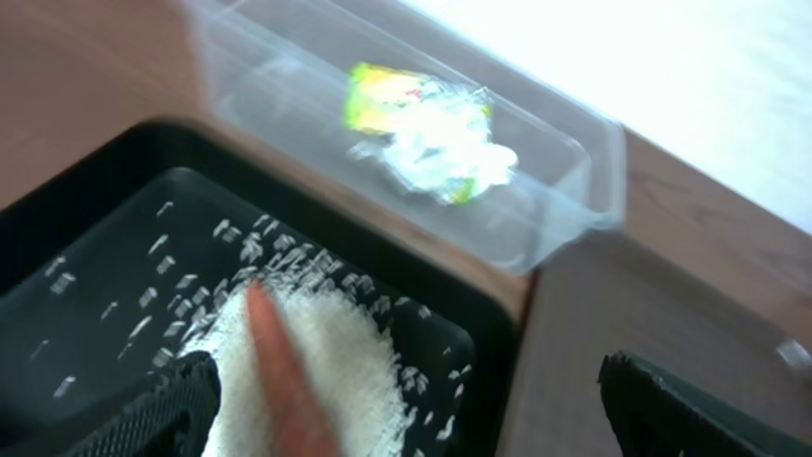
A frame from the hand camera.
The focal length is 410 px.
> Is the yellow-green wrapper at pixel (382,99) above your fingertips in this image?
yes
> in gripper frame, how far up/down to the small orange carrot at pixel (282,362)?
8.8 centimetres down
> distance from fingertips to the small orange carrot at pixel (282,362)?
14.5 centimetres
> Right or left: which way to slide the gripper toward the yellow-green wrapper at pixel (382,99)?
left
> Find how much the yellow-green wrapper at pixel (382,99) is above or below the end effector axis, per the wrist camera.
3.2 centimetres up
